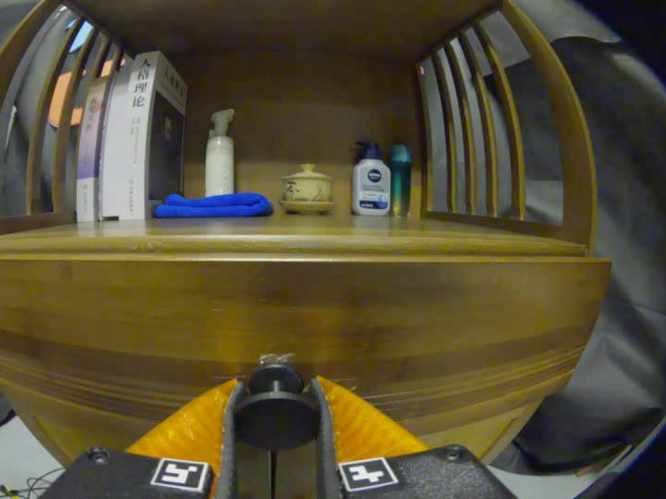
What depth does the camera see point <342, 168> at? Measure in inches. The depth is 19.1 inches.
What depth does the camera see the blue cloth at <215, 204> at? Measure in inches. The depth is 12.9 inches.
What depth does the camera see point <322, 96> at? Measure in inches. The depth is 18.1 inches.
